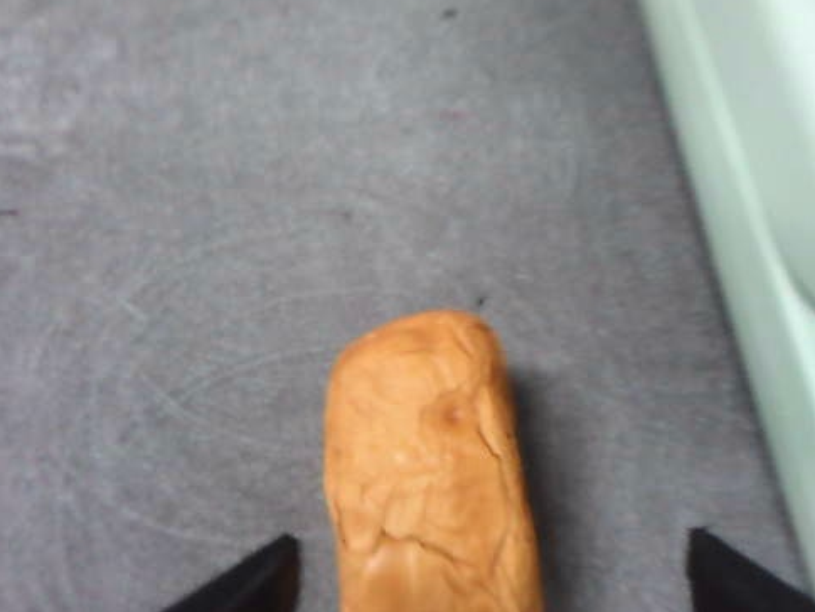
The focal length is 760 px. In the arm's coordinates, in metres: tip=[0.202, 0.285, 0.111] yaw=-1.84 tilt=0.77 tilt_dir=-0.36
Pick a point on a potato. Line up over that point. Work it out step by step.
Potato: pixel (433, 504)
Going straight down, the gripper lands at: (479, 588)
Offset right in the image ≈ -0.010 m
Offset up in the image ≈ 0.017 m
Image right, in the arm's axes = (cos(yaw), sin(yaw)) = (cos(-1.84), sin(-1.84)) = (-0.266, -0.964)
Image up, in the arm's axes = (-sin(yaw), cos(yaw)) = (0.964, -0.266)
Move = offset right × image right + offset up × image up = -0.010 × (-0.266, -0.964) + 0.017 × (0.964, -0.266) = (0.019, 0.005) m
Target = tip + move = (0.202, 0.285) + (0.019, 0.005) = (0.221, 0.290) m
Length of the move = √(0.019² + 0.005²) = 0.01965 m
Already lined up (within 0.02 m)? 0.01965 < 0.02, so yes
